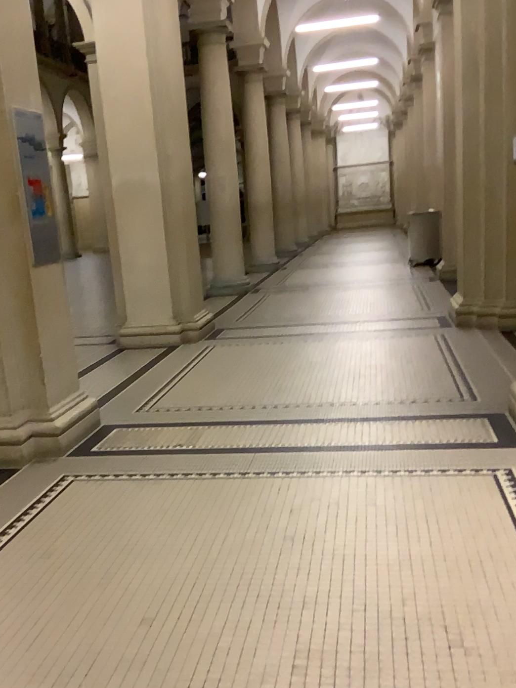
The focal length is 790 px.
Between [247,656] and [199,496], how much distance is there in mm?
1524

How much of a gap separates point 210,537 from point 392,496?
0.91m

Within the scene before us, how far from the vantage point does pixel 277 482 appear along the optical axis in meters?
4.09

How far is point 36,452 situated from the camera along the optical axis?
4.74 metres

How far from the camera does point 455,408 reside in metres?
4.95

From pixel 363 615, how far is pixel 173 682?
0.70 metres

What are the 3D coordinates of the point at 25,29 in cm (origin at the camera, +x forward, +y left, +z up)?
(463, 136, 183)

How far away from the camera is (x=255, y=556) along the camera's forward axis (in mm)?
3195

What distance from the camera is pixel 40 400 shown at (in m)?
4.87

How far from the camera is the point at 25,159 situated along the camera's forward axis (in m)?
4.66

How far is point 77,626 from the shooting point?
2700 millimetres

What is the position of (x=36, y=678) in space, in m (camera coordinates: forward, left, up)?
(2.40, 0.70, -1.05)

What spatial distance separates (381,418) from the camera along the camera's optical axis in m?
4.89

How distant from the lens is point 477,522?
3.35 m

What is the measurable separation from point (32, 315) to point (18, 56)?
59.1 inches

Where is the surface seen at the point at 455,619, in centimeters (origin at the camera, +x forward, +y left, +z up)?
(261, -66, -92)
